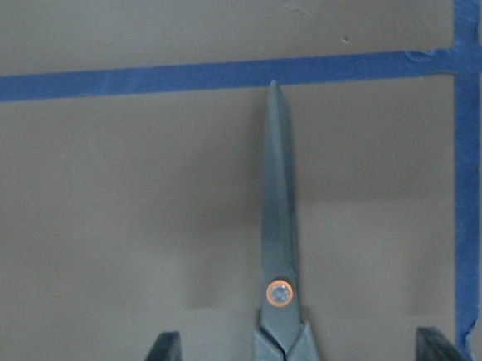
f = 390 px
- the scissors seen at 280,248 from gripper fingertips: 4.0 centimetres
